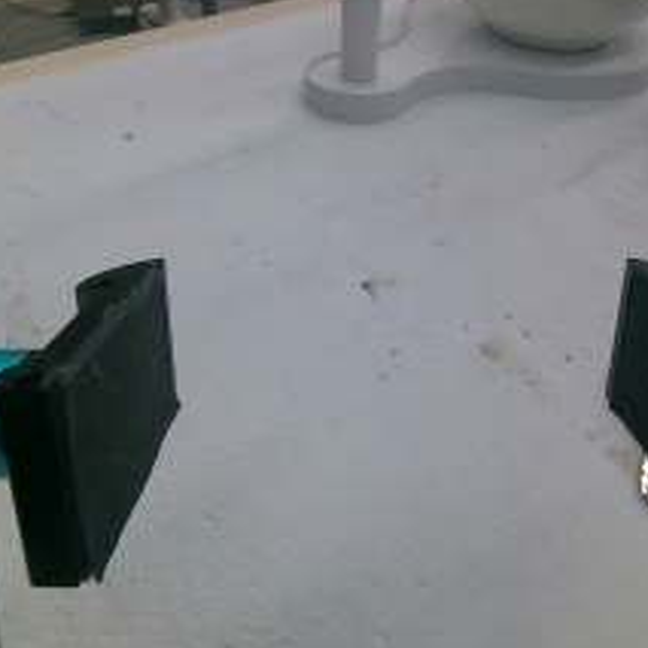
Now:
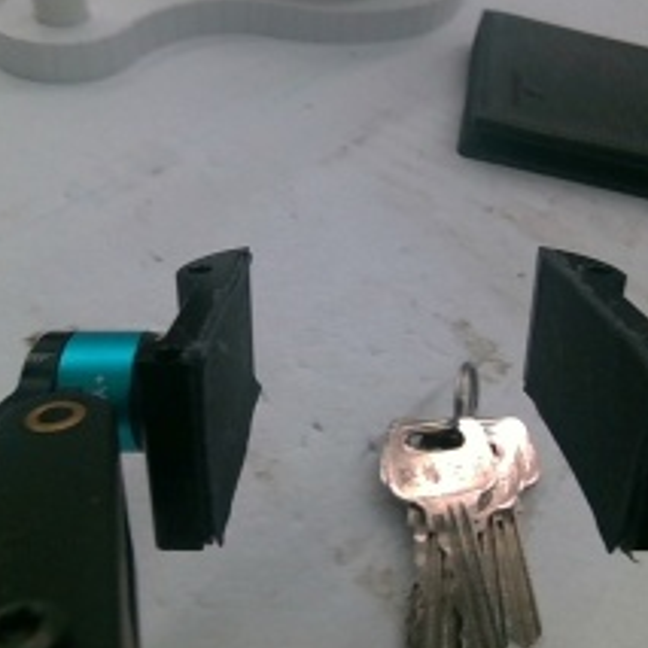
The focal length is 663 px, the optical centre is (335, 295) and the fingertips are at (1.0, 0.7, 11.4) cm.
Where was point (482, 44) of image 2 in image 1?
out of view
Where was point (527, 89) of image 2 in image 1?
out of view
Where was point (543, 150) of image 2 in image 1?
out of view
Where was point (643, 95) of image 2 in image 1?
out of view
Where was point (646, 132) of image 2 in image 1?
out of view
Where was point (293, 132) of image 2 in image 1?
[533, 164]
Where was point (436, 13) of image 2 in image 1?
out of view
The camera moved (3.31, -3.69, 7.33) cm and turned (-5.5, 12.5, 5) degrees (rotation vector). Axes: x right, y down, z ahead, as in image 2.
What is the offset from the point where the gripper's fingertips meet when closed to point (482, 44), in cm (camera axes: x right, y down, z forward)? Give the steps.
Same point in image 1: out of view, so can't triangulate
Estimated depth ≈ 27.4 cm
Right of the camera = (x − centre x) × depth / focal length = (482 − 335) × 27.4 / 663 = 6.1 cm
Down from the camera = (y − centre y) × depth / focal length = (44 − 295) × 27.4 / 663 = -10.4 cm
From the fingertips = (right, down, depth) − fingertips = (6.1, -10.4, 27.4) − (1.0, 0.7, 11.4) = (5.1, -11.1, 16.0) cm
Is that point where the fingertips would close? no
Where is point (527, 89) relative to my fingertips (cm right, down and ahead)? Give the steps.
Same point in image 1: out of view, so can't triangulate
Estimated depth ≈ 25.2 cm
Right of the camera = (x − centre x) × depth / focal length = (527 − 335) × 25.2 / 663 = 7.3 cm
Down from the camera = (y − centre y) × depth / focal length = (89 − 295) × 25.2 / 663 = -7.8 cm
From the fingertips = (right, down, depth) − fingertips = (7.3, -7.8, 25.2) − (1.0, 0.7, 11.4) = (6.3, -8.5, 13.8) cm
Is that point where the fingertips would close? no
